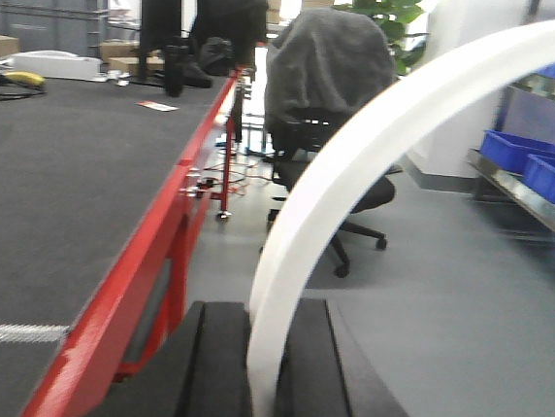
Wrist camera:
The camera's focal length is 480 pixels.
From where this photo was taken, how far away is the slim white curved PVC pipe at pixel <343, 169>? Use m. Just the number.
0.09
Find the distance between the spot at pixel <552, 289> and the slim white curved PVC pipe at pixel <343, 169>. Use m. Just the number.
2.50
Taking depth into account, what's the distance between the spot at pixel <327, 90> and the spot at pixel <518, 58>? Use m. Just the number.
2.19
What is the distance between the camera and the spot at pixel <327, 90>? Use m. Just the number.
2.20
